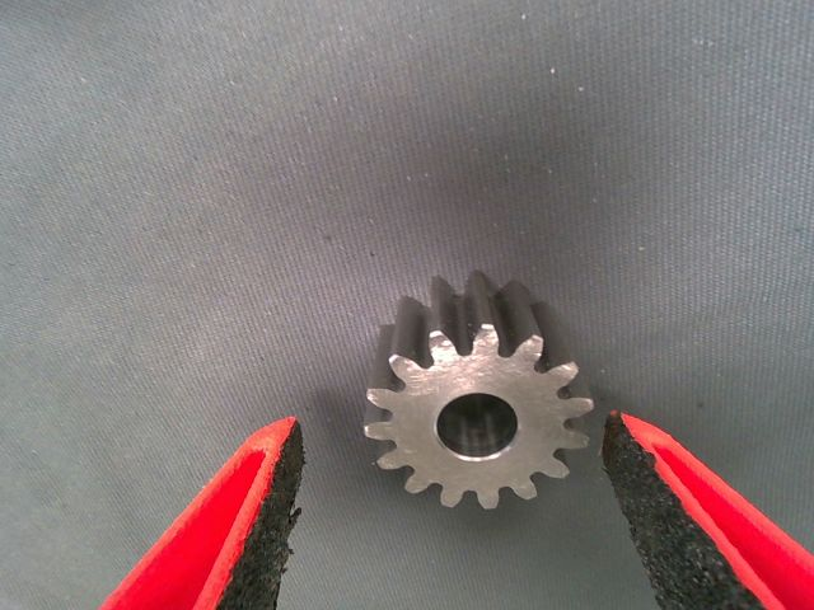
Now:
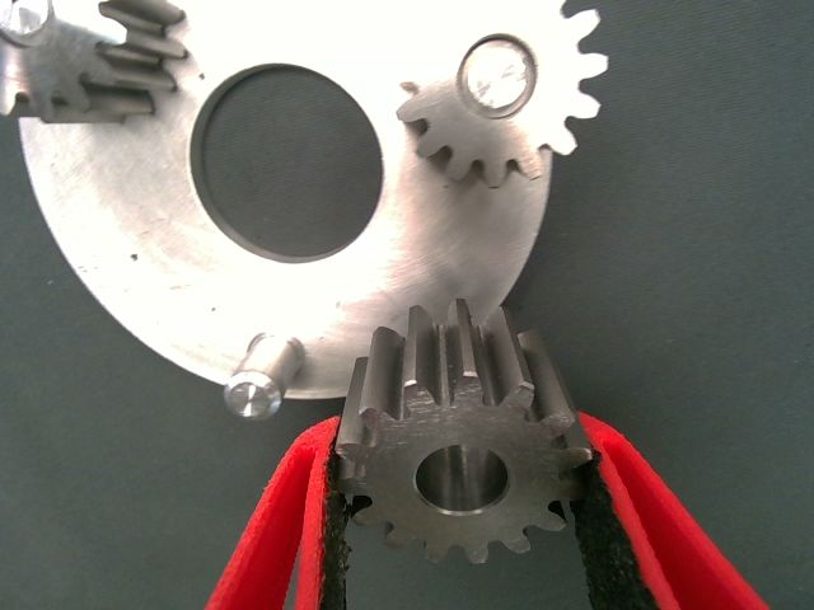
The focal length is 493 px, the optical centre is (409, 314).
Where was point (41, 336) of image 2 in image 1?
out of view
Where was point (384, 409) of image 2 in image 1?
on the gripper
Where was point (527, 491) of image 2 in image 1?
on the gripper
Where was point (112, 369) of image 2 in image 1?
out of view
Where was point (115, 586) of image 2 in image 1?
out of view
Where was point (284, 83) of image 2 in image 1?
out of view
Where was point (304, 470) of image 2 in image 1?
on the gripper
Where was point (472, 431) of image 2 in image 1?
moved
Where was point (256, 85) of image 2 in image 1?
out of view
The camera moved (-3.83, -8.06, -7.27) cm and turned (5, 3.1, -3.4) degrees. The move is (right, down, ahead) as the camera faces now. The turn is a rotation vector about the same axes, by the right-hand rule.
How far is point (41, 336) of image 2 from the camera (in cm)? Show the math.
Same point in image 1: out of view, so can't triangulate
Depth by eye ≈ 15.0 cm
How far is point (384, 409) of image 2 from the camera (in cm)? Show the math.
Same point in image 1: it moves with the camera, so can't triangulate
Depth by eye ≈ 7.7 cm
